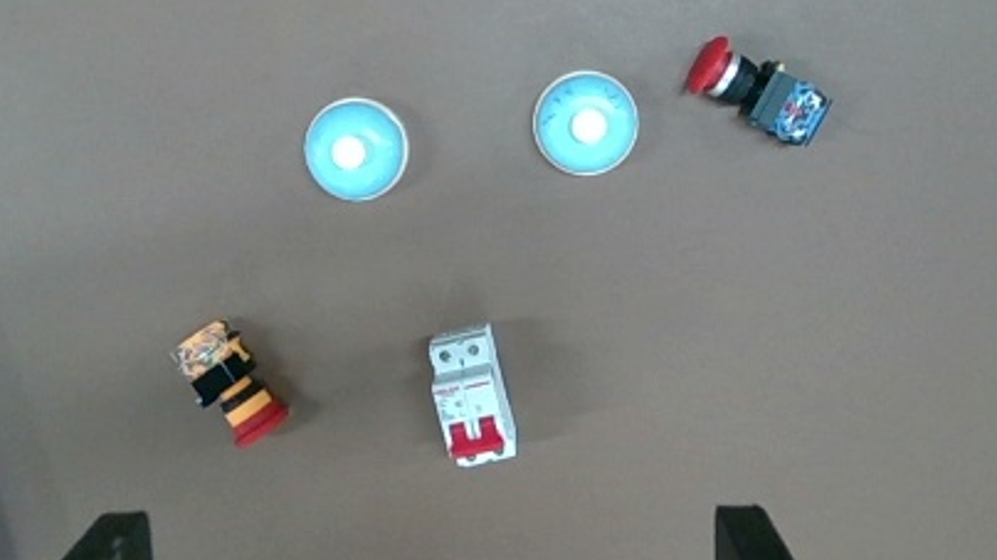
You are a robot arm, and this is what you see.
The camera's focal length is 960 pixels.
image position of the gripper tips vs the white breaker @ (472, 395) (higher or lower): lower
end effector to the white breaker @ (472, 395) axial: 37cm
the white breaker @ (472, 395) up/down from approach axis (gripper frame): down: 11cm
